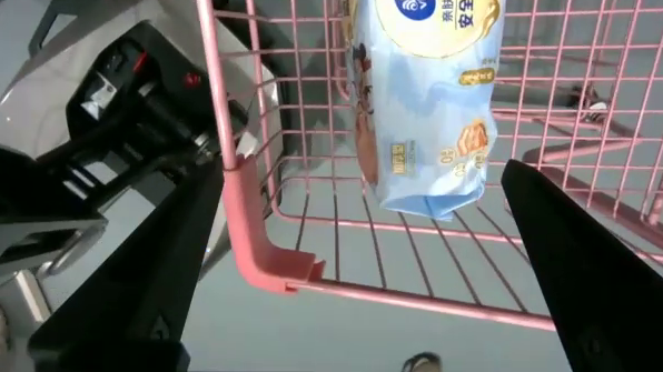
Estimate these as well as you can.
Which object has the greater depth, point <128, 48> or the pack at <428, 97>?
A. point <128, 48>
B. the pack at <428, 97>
A
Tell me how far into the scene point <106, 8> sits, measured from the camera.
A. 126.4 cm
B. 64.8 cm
B
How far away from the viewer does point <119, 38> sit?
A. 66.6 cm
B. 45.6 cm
A
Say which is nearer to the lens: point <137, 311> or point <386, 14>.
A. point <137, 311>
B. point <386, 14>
A
